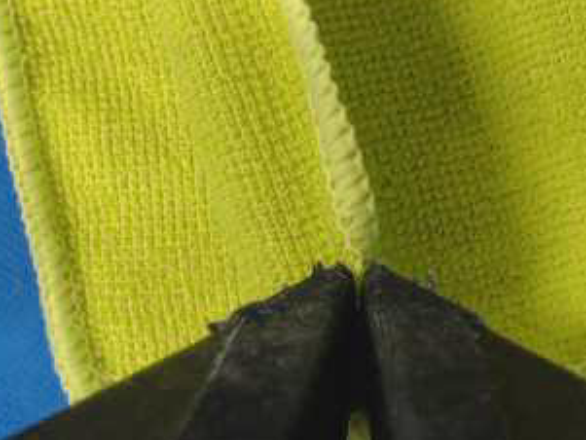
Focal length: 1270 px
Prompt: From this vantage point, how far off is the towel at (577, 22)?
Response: 193 mm

